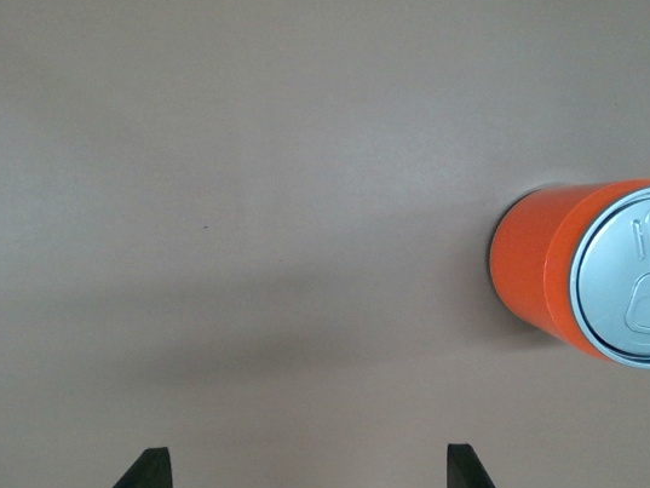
The sideways and vertical offset from the gripper's axis to the orange canister is 25 centimetres right and 5 centimetres up.
The remaining forward travel before the fingers are even with the orange canister is 25 centimetres.
